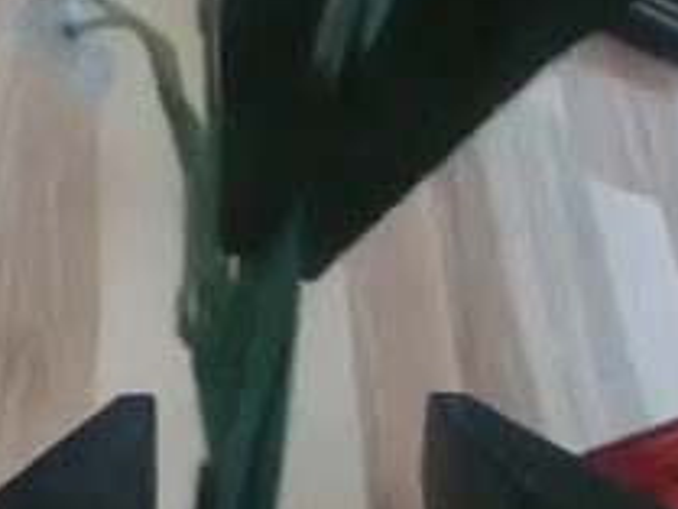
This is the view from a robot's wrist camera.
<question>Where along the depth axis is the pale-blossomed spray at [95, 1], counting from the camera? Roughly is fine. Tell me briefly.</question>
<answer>0.36 m.</answer>
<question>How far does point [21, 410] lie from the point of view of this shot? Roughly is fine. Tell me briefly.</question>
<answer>Close to 0.27 m.</answer>
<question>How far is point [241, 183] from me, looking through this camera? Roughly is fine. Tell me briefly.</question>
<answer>Close to 0.12 m.</answer>
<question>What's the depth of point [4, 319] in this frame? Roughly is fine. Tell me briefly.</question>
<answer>Roughly 0.28 m from the viewpoint.</answer>
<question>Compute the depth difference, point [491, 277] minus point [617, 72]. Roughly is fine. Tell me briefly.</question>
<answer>Depth difference is -0.13 m.</answer>
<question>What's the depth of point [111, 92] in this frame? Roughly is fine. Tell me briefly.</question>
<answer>About 0.34 m.</answer>
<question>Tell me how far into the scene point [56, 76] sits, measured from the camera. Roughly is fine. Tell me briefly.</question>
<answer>About 0.33 m.</answer>
